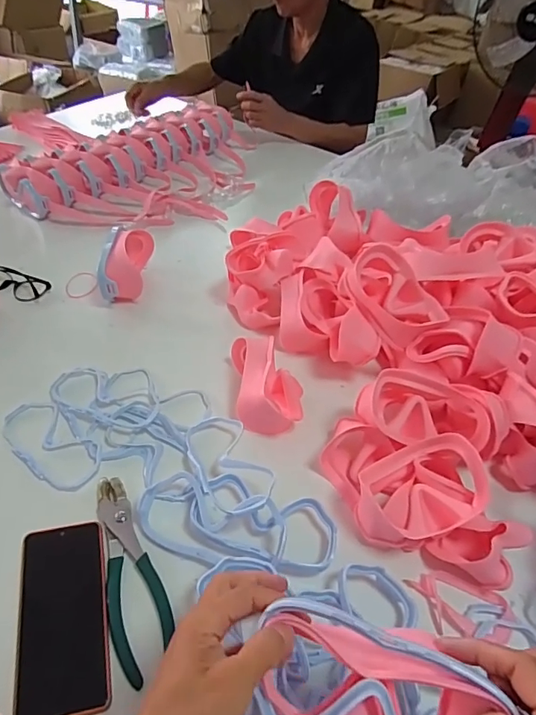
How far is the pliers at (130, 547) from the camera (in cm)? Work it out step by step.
Opposite edges: (101, 480), (143, 685)
Real size across the view: about 20.5 cm
Apparent size = sqrt((143 - 101)^2 + (685 - 480)^2) = 209 px
Focal length: about 470 px
Depth = focal length * real size / apparent size = 470 * 20.5 / 209 = 46.1 cm
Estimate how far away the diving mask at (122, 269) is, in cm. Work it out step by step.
Opposite edges: (134, 228), (112, 302)
Real size across the view: about 12.4 cm
Apparent size = sqrt((134 - 112)^2 + (302 - 228)^2) = 77 px
Depth = focal length * real size / apparent size = 470 * 12.4 / 77 = 75.7 cm
